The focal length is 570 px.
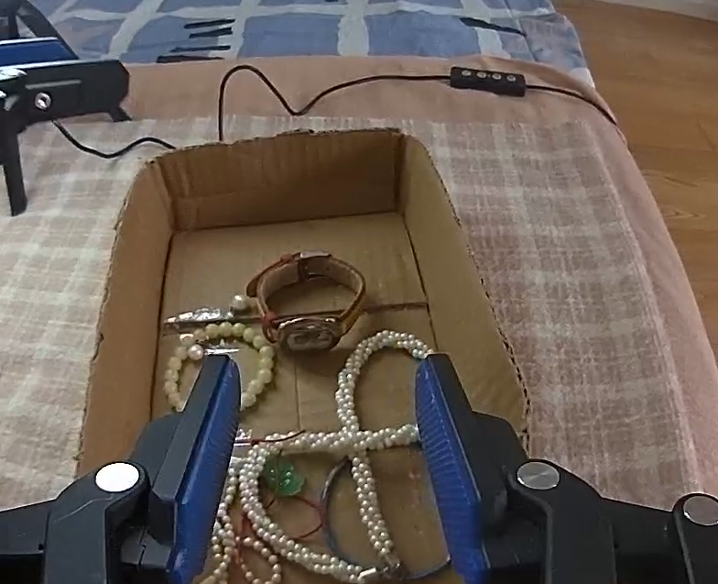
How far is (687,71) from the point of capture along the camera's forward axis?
3.795 feet

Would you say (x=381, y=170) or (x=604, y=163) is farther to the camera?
(x=604, y=163)

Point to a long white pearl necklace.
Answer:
(358, 438)

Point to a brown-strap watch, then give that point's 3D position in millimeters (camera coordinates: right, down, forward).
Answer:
(311, 298), at (-27, 4, 319)

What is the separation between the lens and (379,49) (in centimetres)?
54.6

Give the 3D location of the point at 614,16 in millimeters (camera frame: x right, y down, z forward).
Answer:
(737, -747, 1334)

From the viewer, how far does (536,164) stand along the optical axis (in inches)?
15.67

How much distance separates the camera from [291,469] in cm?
24.8

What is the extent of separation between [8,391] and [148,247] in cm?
12.2

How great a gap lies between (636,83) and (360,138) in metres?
1.064

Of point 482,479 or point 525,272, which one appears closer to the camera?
point 482,479

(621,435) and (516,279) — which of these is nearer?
(621,435)

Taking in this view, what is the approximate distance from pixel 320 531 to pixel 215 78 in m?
0.406

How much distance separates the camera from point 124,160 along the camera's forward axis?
0.409 meters

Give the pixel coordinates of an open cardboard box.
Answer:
(284, 170)

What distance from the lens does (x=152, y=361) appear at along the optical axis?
0.289 meters

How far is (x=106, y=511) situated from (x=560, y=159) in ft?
1.315

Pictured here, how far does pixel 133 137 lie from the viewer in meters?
0.427

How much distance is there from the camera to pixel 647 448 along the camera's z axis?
9.91 inches

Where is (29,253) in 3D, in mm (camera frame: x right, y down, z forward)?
(-230, -22, 347)
